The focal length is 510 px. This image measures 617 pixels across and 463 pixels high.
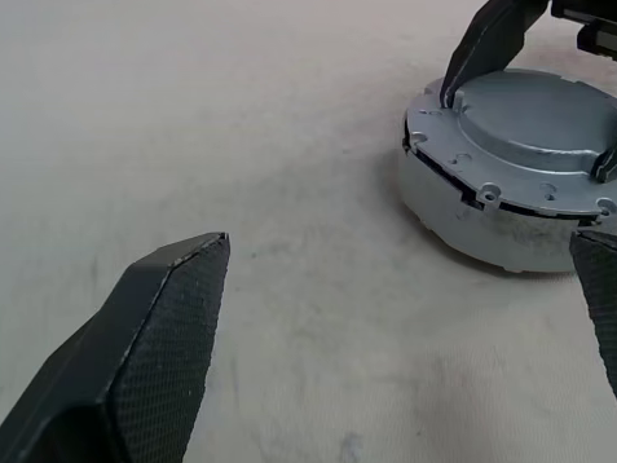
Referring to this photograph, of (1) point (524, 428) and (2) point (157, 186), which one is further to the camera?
(2) point (157, 186)

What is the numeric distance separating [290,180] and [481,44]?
0.090 m

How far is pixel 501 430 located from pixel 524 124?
0.092 m

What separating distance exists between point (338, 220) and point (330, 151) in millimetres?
43

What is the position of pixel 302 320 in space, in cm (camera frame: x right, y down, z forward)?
(-0.2, 2.7, 15.7)

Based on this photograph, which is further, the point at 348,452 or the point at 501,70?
the point at 501,70

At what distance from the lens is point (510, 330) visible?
0.150 meters

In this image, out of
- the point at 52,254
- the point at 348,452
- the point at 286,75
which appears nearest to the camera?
the point at 348,452

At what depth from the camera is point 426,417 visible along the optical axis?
0.132m

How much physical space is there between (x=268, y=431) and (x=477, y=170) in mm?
96

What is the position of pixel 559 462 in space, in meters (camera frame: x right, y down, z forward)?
(0.061, 0.056, 0.121)

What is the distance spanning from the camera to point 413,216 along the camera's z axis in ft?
0.615

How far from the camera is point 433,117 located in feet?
0.584

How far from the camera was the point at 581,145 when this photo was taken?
0.148m

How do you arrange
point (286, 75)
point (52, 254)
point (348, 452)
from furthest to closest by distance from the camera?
point (286, 75)
point (52, 254)
point (348, 452)

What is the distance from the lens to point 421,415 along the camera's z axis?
132 mm

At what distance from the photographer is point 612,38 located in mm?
181

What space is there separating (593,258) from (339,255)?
9.5 centimetres

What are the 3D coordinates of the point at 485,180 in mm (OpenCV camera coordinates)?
(54, -15, 151)

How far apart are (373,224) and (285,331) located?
0.180 feet

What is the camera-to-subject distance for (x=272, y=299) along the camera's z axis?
0.164 m

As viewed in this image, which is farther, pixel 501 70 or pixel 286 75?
pixel 286 75

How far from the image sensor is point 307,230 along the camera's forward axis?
0.612 feet
